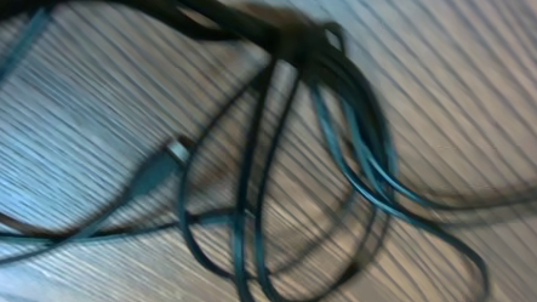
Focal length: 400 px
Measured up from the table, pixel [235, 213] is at 0.0 cm.
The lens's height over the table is 17.2 cm.
